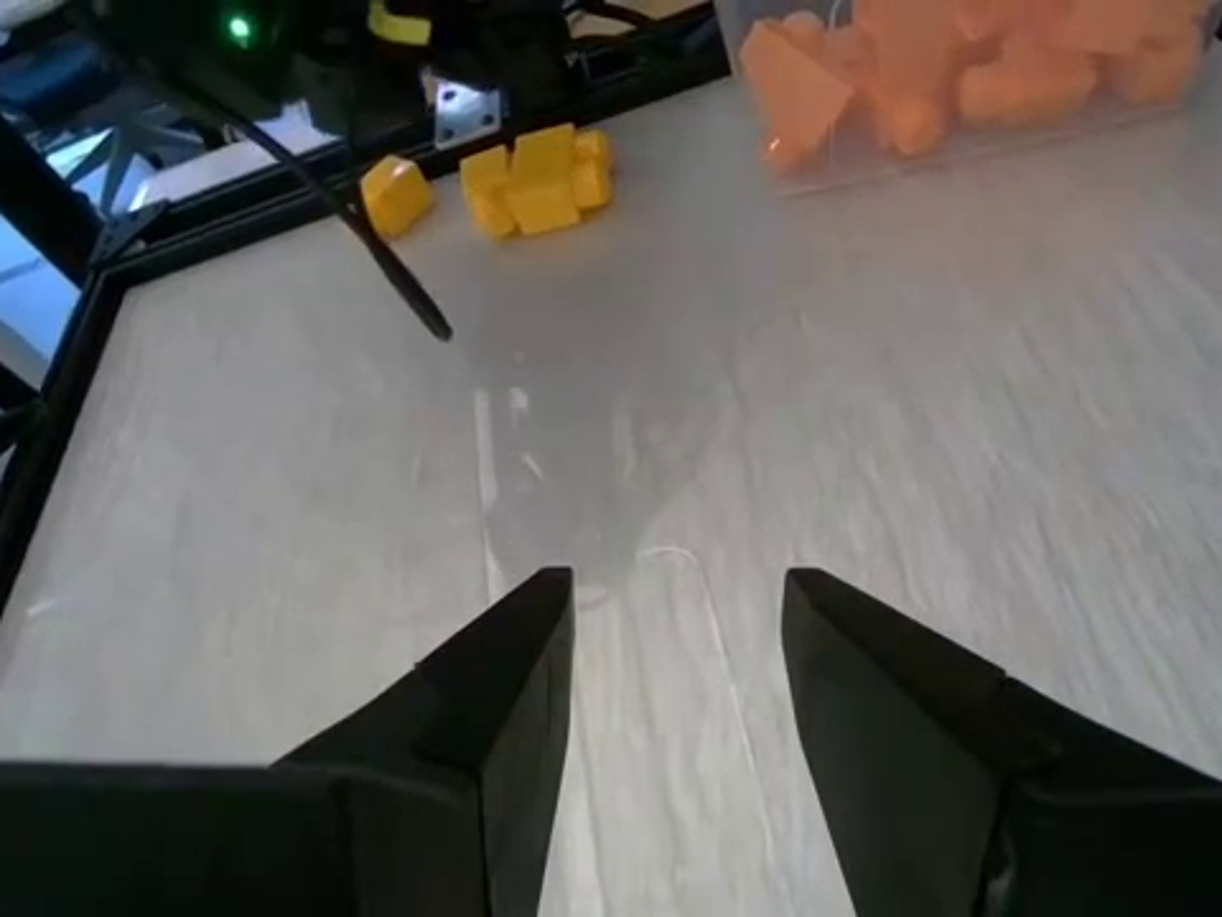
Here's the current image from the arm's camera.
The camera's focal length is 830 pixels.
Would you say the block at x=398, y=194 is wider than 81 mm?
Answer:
no
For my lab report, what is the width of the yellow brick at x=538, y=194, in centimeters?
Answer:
Approximately 3.8 cm.
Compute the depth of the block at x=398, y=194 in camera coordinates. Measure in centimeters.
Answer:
That's 54.6 cm.
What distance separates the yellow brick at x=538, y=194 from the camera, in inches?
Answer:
Depth: 19.1 in.
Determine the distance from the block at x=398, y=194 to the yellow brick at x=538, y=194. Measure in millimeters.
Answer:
Roughly 115 mm.
